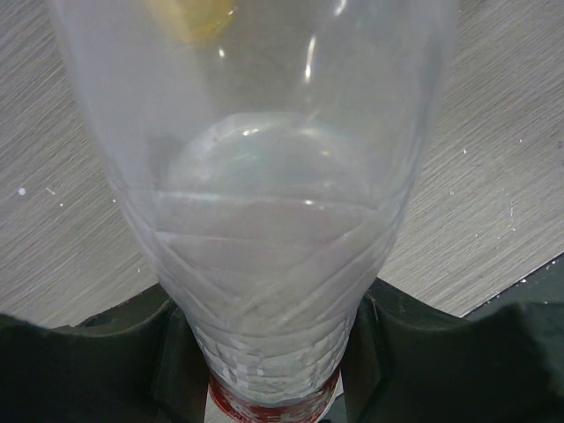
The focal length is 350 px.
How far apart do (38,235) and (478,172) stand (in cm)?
43.0

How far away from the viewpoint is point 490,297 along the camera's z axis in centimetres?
31.9

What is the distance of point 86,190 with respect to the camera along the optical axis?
33.9 cm

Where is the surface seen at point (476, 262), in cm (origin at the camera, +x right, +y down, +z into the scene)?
(17.9, 4.5, 31.8)

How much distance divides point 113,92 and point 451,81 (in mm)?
318

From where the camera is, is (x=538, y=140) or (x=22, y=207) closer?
(x=538, y=140)

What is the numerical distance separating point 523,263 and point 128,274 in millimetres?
376

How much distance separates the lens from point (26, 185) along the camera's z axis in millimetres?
343

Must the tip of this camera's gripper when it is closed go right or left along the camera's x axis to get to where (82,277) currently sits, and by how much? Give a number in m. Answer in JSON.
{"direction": "left", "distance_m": 0.199}

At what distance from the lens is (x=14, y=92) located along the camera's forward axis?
336mm

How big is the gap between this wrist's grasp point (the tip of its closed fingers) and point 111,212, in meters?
0.252

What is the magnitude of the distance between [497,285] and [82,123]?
1.388 feet

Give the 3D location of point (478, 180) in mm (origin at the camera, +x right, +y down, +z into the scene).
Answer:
(178, -30, 311)

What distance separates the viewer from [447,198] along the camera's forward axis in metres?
0.315

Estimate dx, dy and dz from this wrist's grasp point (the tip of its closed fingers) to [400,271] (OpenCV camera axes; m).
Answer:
(0.113, 0.036, 0.174)

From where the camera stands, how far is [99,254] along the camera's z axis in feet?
1.126

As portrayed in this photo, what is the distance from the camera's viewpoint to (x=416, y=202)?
31.7cm

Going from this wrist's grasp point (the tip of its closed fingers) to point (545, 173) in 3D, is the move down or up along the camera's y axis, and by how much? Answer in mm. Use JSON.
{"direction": "up", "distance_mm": 54}

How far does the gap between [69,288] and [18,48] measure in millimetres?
240

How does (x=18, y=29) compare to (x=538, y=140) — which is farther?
(x=18, y=29)

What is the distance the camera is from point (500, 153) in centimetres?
30.8

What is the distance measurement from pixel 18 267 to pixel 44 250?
0.034 metres

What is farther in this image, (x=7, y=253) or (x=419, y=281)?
(x=7, y=253)

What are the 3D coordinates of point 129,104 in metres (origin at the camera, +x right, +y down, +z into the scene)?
(-0.149, -0.106, 0.336)

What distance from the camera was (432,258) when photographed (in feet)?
1.050
